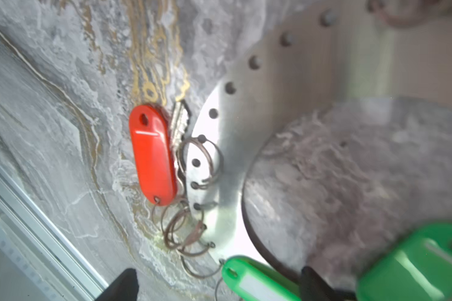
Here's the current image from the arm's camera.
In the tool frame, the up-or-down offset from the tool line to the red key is 2in up.
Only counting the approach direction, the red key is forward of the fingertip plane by 1in.
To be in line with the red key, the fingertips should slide 1in to the left.
